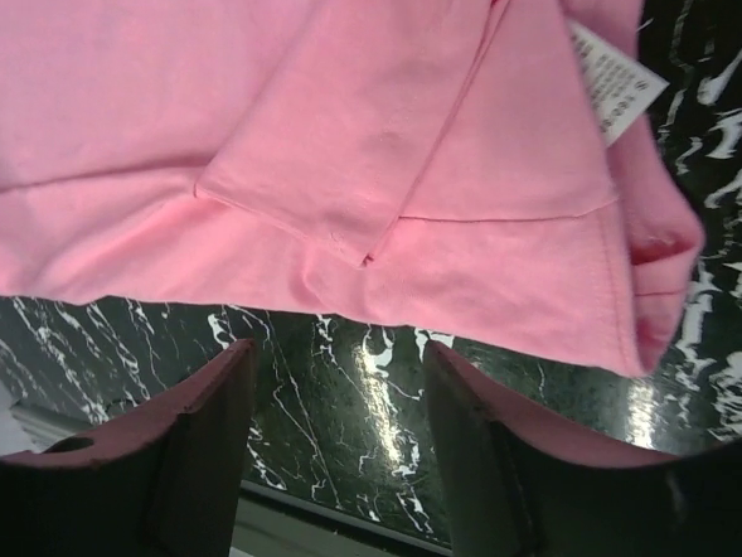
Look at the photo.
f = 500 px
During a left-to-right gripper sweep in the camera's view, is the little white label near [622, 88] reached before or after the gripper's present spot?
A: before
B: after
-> B
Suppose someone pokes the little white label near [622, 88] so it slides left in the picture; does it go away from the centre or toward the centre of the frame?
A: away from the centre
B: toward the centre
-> B
